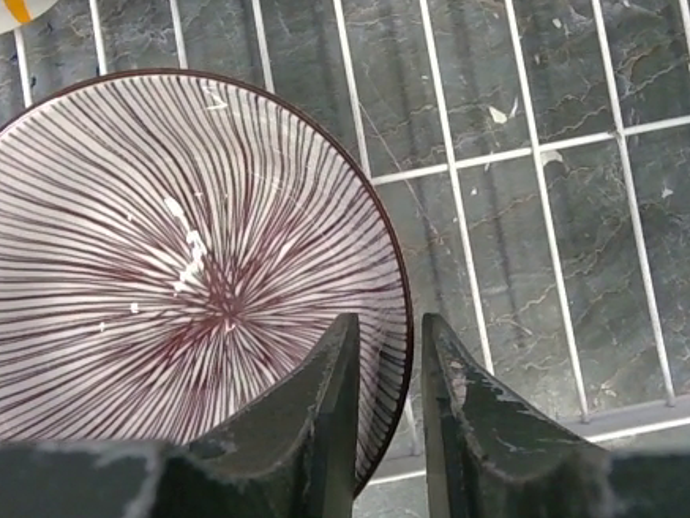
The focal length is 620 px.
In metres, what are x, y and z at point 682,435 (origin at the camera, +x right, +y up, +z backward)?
(0.127, -0.066, -0.221)

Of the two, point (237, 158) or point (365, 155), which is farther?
point (365, 155)

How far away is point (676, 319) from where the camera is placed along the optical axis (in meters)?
0.221

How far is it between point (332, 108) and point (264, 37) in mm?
39

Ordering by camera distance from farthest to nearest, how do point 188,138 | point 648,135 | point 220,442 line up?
point 648,135 → point 188,138 → point 220,442

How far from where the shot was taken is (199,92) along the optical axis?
0.473ft

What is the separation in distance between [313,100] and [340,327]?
5.15 inches

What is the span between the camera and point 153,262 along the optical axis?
0.165 meters

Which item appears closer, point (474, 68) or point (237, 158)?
point (237, 158)

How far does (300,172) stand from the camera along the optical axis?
0.151 metres

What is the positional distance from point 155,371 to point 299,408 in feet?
0.286

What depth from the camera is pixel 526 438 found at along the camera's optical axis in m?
0.076

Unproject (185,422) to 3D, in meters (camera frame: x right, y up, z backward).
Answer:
(-0.042, -0.043, -0.166)

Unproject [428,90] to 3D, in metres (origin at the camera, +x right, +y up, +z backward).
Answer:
(0.032, 0.064, -0.233)

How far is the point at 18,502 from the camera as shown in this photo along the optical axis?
0.034 meters

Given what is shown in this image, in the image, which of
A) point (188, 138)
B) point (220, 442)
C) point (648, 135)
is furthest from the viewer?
point (648, 135)

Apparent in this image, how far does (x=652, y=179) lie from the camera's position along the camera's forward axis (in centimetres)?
22.2

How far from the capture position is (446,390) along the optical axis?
0.096 meters

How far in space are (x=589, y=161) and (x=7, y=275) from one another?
7.55 inches

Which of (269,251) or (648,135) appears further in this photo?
(648,135)

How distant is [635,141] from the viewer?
22.3 centimetres

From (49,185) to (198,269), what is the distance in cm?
4.0
